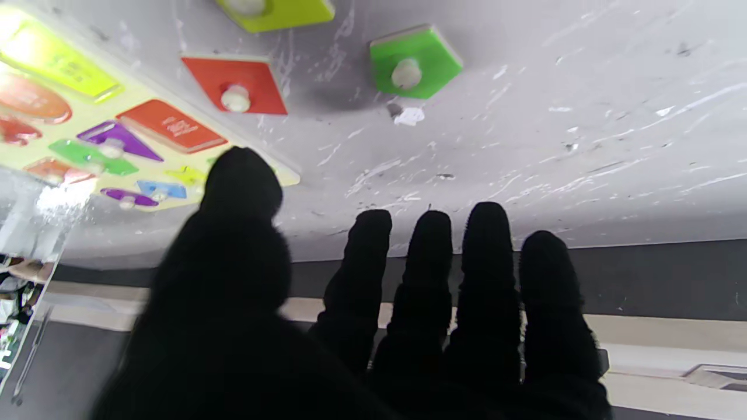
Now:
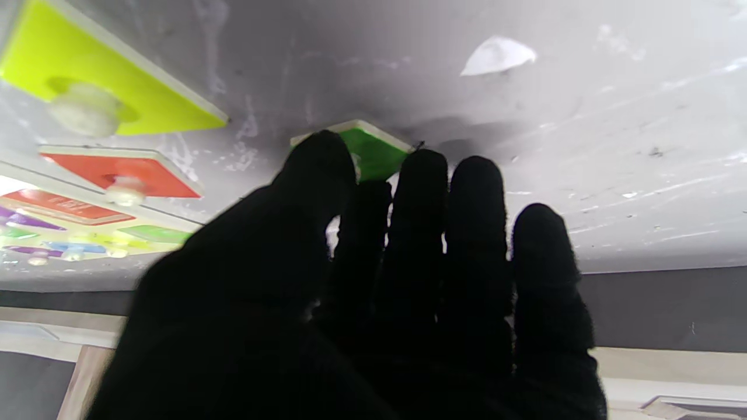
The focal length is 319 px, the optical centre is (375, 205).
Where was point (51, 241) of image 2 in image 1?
[144, 180]
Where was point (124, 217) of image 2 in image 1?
[218, 141]
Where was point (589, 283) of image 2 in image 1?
[627, 253]
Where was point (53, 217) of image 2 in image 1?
[160, 143]
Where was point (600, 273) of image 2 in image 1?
[637, 245]
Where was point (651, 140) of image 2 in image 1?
[677, 35]
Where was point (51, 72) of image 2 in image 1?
out of view
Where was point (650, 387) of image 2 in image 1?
[692, 356]
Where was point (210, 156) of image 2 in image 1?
[307, 62]
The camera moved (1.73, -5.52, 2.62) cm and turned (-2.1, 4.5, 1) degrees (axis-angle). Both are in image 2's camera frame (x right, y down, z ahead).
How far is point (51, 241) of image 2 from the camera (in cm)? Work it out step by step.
Match in image 1: (144, 180)
Lens distortion: small
Corrected for the turn = (144, 180) rotated by (2.1, -4.5, -1) degrees = (102, 171)
Disparity in y = 171 - 241 = -70 px
Pixels from centre = 171 - 205 = -34 px
Depth = (focal length * move down - pixels from centre * move ahead) / disparity = (319 * (-5.52) - (-34) * 2.62) / (-70) = (-1760.88 - (-89.08)) / (-70) = -1671.8 / (-70) = 23.9 cm
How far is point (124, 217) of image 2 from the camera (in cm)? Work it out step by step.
Match in image 1: (218, 141)
Lens distortion: small
Corrected for the turn = (218, 141) rotated by (2.1, -4.5, -1) degrees = (183, 129)
Disparity in y = 129 - 217 = -88 px
Pixels from centre = 129 - 205 = -76 px
Depth = (focal length * move down - pixels from centre * move ahead) / disparity = (319 * (-5.52) - (-76) * 2.62) / (-88) = (-1760.88 - (-199.12)) / (-88) = -1561.76 / (-88) = 17.7 cm
